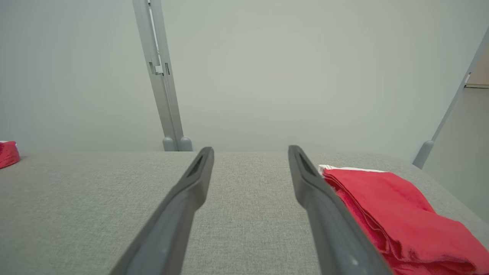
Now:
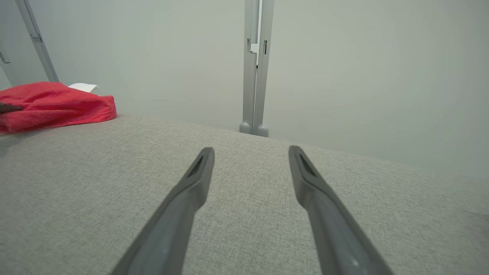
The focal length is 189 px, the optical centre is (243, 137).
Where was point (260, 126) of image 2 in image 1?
[182, 138]
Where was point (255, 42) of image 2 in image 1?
[158, 64]
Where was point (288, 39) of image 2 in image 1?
[186, 60]
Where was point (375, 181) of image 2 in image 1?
[242, 172]
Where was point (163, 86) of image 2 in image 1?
[75, 115]
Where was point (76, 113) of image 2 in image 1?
out of view
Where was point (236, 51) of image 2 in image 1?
[141, 74]
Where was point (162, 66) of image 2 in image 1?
[69, 96]
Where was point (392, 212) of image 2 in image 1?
[244, 193]
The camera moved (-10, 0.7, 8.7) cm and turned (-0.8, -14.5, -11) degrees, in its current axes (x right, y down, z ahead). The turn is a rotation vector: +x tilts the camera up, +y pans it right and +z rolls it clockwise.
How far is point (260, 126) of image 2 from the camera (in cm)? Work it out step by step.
Same point in image 1: (182, 138)
Lens distortion: small
Without the rotation = (182, 138) rotated by (0.8, 14.5, 11) degrees = (233, 129)
Shift in x = 233 - 260 = -27 px
Pixels from centre = 233 - 243 = -10 px
Depth = (focal length * move right - pixels from centre * move ahead) / shift = (189 * (-10) - (-10) * 8.7) / (-27) = (-1890 - (-87)) / (-27) = -1803 / (-27) = 66.8 cm
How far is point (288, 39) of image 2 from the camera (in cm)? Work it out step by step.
Same point in image 1: (186, 60)
Lens distortion: small
Without the rotation = (186, 60) rotated by (0.8, 14.5, 11) degrees = (250, 55)
Shift in x = 250 - 288 = -38 px
Pixels from centre = 250 - 243 = 7 px
Depth = (focal length * move right - pixels from centre * move ahead) / shift = (189 * (-10) - 7 * 8.7) / (-38) = (-1890 - 60.9) / (-38) = -1950.9 / (-38) = 51.3 cm
